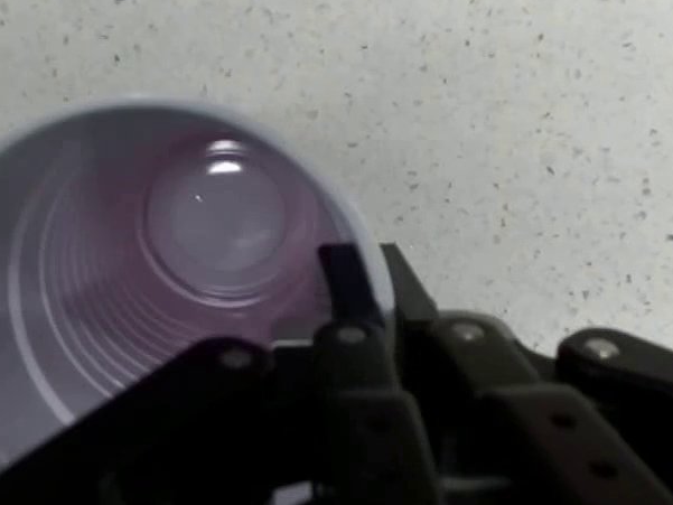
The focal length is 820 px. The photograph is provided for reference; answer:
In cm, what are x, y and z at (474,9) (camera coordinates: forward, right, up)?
(24.4, 3.9, 7.1)

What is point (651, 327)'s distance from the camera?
281 millimetres

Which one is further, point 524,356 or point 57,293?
point 57,293

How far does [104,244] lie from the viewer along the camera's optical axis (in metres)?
0.222

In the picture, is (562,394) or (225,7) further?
(225,7)

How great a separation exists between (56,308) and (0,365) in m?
0.026

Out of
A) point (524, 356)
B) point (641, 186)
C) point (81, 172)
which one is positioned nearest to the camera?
point (524, 356)

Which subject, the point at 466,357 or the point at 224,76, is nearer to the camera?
the point at 466,357

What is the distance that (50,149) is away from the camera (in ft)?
0.551

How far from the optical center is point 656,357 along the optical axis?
127 millimetres

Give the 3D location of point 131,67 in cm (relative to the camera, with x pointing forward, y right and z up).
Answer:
(24.7, -6.3, 5.7)

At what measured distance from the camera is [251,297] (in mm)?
261

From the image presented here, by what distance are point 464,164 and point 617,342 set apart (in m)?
0.138

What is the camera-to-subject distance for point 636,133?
0.850 feet

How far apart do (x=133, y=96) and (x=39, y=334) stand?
7.5 centimetres

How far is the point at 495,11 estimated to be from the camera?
9.64 inches

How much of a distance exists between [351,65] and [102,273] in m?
0.097

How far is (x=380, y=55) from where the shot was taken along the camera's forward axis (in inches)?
9.77

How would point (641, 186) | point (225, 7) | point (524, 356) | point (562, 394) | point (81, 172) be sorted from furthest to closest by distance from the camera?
point (641, 186) > point (225, 7) > point (81, 172) > point (524, 356) > point (562, 394)

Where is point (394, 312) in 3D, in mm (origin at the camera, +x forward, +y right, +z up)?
(146, 10, -10)

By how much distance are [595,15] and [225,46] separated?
0.106 metres

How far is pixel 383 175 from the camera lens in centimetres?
26.1

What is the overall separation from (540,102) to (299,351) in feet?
0.493
